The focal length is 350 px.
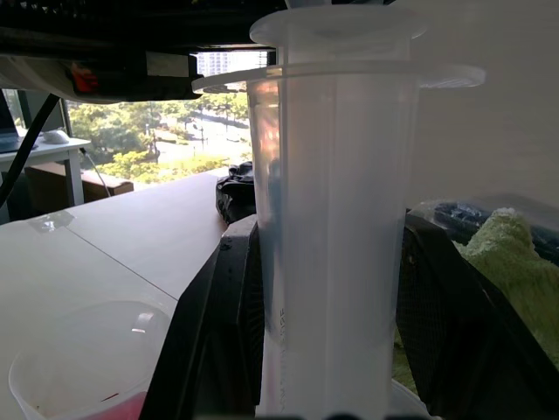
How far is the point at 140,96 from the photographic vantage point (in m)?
0.11

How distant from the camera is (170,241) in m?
0.51

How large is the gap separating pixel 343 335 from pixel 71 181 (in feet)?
3.33

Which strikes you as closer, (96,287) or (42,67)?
(42,67)

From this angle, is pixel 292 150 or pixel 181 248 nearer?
pixel 292 150

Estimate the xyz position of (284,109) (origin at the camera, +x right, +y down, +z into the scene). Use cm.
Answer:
(0.2, -1.9, 6.8)

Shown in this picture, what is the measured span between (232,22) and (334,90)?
0.05m

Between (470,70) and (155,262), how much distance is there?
1.454ft

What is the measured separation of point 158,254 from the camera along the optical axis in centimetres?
47.2

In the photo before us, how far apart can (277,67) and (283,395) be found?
8.3 centimetres

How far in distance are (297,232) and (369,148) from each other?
2.3cm

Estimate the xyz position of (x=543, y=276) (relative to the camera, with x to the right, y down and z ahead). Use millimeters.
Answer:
(238, 60, 297)

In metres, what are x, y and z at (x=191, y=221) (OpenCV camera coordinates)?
(-0.136, 0.021, 0.578)

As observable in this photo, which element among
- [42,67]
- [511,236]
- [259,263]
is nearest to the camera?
[259,263]

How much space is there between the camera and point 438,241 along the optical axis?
0.07 m

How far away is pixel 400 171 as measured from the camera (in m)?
0.07

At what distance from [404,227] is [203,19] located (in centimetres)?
7.5

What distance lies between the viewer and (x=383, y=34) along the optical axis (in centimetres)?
6.7

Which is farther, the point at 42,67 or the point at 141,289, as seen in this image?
the point at 141,289

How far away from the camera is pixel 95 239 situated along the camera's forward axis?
50.6cm

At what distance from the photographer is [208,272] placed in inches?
2.79

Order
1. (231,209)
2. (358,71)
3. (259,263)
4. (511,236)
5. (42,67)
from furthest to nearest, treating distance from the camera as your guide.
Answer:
(231,209) → (511,236) → (42,67) → (259,263) → (358,71)

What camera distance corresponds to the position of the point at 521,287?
0.30 metres
